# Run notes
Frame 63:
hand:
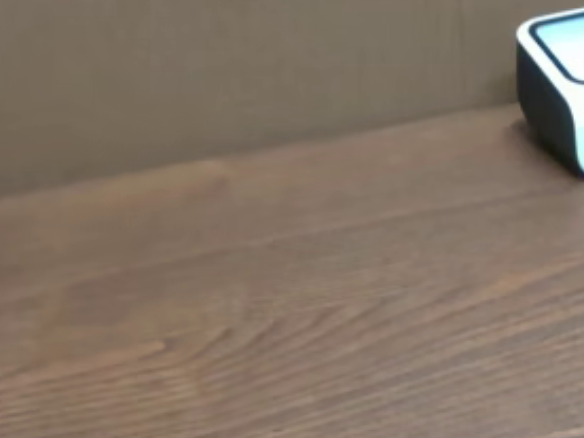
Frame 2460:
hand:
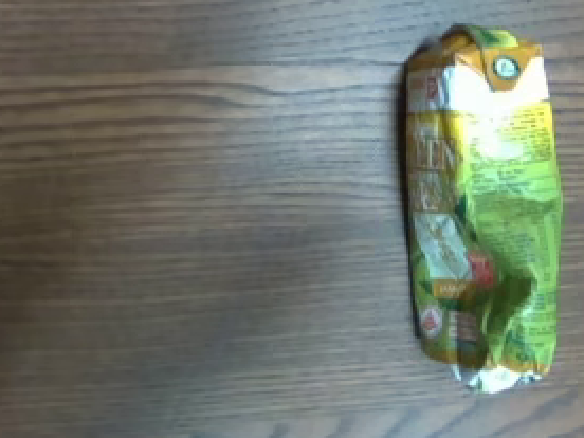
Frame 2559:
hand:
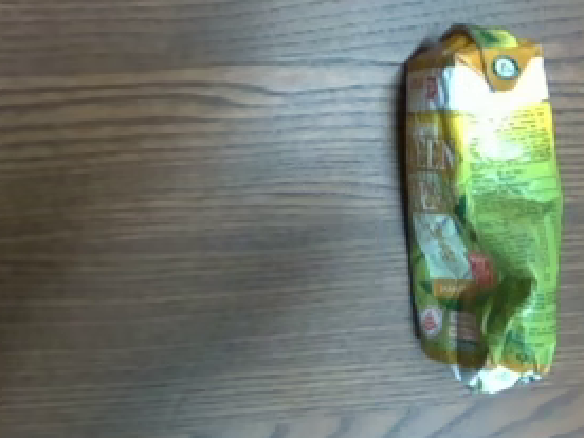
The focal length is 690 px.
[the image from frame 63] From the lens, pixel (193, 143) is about 0.64 metres away.
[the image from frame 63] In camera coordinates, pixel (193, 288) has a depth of 0.45 metres.
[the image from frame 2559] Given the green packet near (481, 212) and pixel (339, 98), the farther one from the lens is pixel (339, 98).
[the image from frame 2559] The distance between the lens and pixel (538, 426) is 0.32 metres.
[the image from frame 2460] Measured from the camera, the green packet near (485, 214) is 0.25 metres away.
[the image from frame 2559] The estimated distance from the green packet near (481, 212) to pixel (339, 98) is 0.08 metres.
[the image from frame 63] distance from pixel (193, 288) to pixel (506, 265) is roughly 0.20 metres
